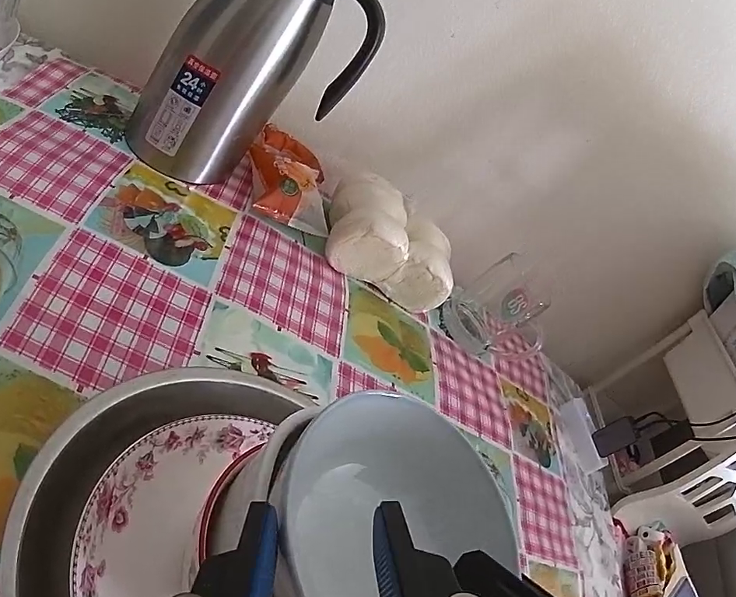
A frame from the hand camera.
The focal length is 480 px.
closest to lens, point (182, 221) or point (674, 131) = point (182, 221)
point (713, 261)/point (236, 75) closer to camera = point (236, 75)
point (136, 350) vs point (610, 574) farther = point (610, 574)
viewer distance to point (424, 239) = 51.7 cm
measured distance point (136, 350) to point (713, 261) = 85.8 cm
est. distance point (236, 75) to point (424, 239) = 25.9 cm
